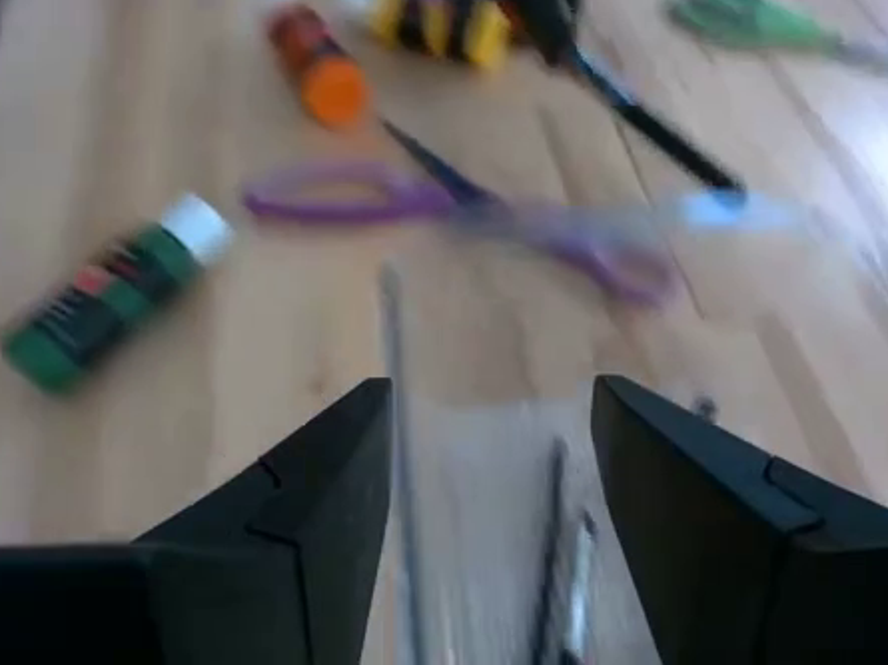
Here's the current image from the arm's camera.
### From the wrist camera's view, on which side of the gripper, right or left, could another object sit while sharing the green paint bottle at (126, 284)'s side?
left

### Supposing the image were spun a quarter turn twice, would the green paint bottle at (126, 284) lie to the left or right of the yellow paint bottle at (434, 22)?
right

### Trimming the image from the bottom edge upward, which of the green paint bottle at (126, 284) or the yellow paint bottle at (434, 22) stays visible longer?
the yellow paint bottle

